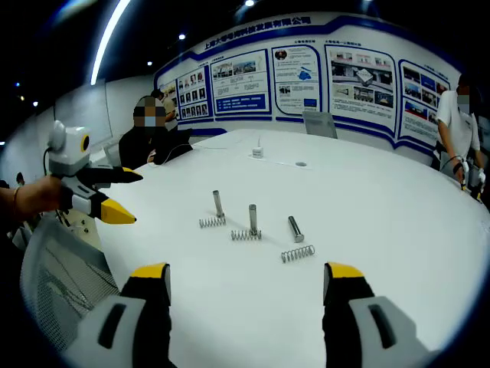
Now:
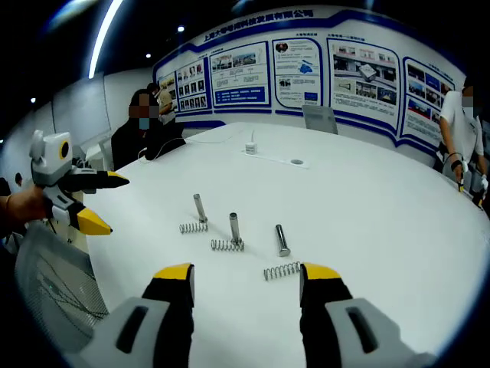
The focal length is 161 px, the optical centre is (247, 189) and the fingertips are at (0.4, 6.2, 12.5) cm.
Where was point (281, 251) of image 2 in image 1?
[296, 237]
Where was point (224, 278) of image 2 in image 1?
[245, 264]
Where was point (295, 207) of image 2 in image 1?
[303, 202]
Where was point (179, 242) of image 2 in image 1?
[200, 235]
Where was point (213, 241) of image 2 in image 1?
[232, 232]
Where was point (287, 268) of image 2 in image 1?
[302, 251]
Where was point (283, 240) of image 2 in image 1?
[297, 228]
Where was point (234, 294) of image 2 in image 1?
[255, 277]
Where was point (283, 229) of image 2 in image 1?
[295, 220]
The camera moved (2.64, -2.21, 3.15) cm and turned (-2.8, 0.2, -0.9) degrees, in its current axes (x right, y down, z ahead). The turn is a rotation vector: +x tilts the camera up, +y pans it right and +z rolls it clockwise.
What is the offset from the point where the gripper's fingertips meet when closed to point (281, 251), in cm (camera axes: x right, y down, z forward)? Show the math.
Match in image 1: (296, 237)
Lens distortion: small
With the camera's turn undone = (296, 237) rotated by (2.8, -0.2, 0.9) degrees = (294, 229)
Disparity in y = 229 - 251 = -22 px
Pixels from centre = 229 - 189 = 40 px
Depth = (focal length × move down - pixels from centre × move ahead) / disparity = (161 × (-2.21) - 40 × 3.15) / (-22) = (-355.81 - 126) / (-22) = -481.81 / (-22) = 21.9 cm
Right of the camera ≈ 4.9 cm
Down from the camera ≈ 9.0 cm
From the fingertips = (right, down, depth) - fingertips = (4.9, 9.0, 21.9) - (0.4, 6.2, 12.5) = (4.5, 2.8, 9.4) cm
If I closed now, would that point be between the fingertips? no
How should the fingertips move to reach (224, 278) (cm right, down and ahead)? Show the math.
Match in image 1: (245, 264)
Lens distortion: too large to triangulate
Depth ≈ 19.4 cm
Right of the camera ≈ -3.2 cm
Down from the camera ≈ 12.2 cm
From the fingertips = (right, down, depth) - fingertips = (-3.2, 12.2, 19.4) - (0.4, 6.2, 12.5) = (-3.6, 6.0, 6.9) cm
If I closed now, would that point be between the fingertips? no
